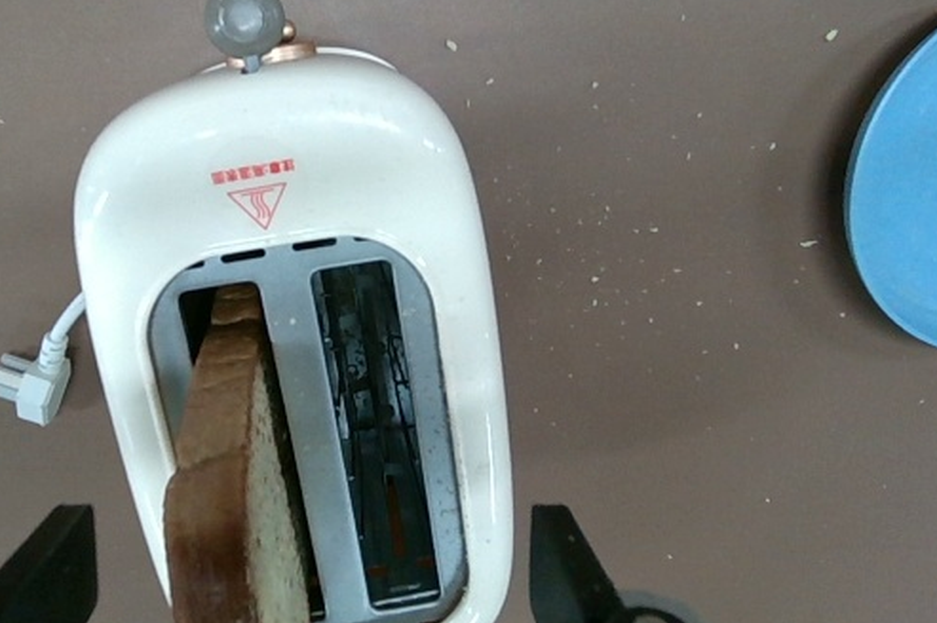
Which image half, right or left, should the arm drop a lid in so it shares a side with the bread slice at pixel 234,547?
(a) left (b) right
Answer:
(a)
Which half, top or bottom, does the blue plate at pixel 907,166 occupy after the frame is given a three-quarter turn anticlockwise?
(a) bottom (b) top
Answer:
(a)
